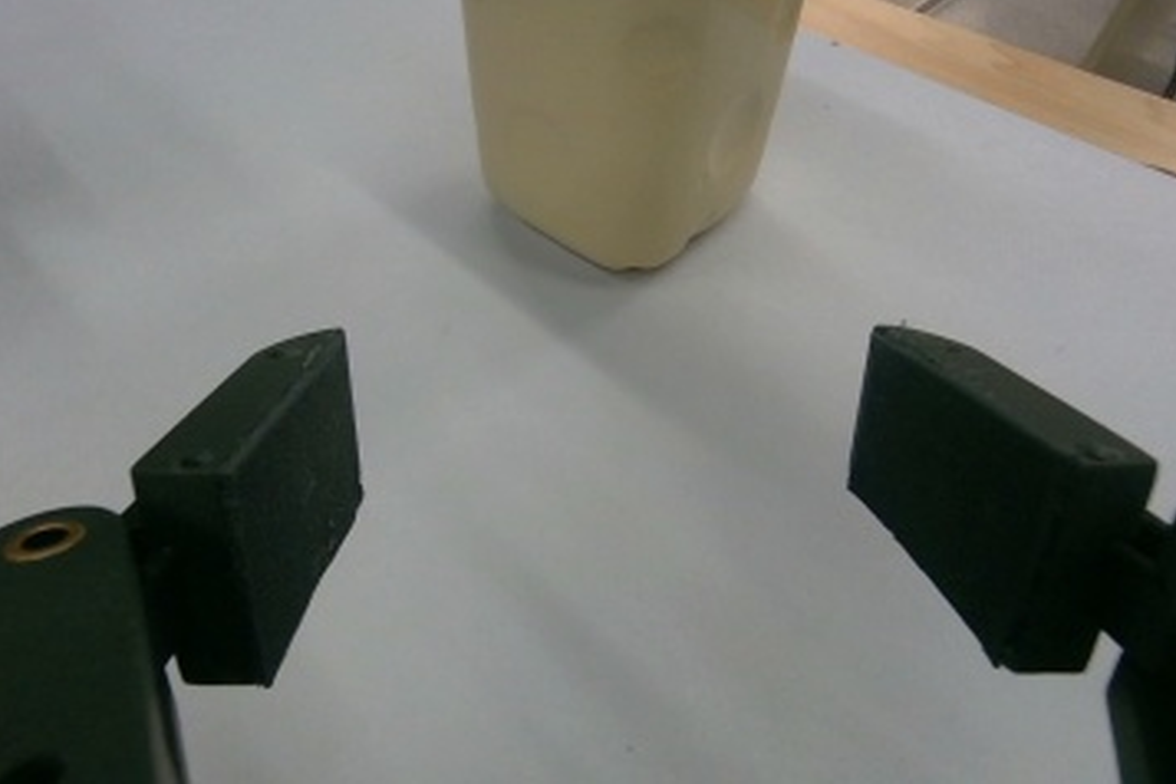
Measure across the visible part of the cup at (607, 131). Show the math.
Physical size ≈ 9.5 cm
Edge pixels: (479, 131), (769, 131)
Size in pixels = 769 - 479 = 290 px
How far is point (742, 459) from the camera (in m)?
0.21
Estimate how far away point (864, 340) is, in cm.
23.2
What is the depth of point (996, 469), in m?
0.08
